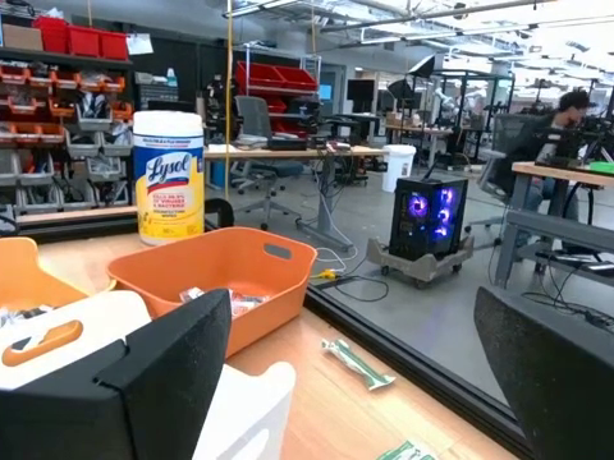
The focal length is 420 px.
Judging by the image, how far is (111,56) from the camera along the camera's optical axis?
1.959 metres

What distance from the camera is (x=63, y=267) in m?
0.592

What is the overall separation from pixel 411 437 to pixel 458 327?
192.4 centimetres

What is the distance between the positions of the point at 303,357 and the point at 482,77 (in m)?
5.267

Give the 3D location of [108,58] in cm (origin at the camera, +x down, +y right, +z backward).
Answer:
(-81.0, -93.5, -194.9)

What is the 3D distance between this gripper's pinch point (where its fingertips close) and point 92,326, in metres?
0.285

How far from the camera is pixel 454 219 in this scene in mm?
2589

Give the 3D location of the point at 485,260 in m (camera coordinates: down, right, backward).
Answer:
(0.218, 1.293, -2.977)

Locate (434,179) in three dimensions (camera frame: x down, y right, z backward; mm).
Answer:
(-300, 758, -2457)

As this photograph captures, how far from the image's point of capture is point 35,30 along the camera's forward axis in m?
1.777

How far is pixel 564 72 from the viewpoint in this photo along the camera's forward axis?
15.845ft

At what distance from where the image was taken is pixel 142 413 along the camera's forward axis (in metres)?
0.064

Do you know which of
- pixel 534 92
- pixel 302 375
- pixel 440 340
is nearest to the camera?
pixel 302 375

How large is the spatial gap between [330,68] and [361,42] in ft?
1.546

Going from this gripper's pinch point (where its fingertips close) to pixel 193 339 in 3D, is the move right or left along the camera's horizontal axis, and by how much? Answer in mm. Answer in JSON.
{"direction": "left", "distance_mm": 34}

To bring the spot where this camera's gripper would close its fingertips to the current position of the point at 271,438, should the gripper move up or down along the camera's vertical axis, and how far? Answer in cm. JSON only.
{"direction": "down", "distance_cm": 10.0}

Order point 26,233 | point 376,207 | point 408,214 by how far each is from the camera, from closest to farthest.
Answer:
point 26,233 → point 408,214 → point 376,207

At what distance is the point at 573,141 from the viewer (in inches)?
76.37

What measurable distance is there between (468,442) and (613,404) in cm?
29.9

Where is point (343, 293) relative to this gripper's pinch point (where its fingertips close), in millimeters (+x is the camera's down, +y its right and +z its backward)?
(349, 201, -2299)

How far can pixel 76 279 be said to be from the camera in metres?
0.557

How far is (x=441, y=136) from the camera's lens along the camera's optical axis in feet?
15.978

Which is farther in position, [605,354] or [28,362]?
[28,362]

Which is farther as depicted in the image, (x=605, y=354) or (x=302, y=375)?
(x=302, y=375)

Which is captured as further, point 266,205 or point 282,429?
point 266,205

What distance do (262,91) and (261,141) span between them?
3.632 ft

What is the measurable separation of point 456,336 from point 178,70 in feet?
11.056
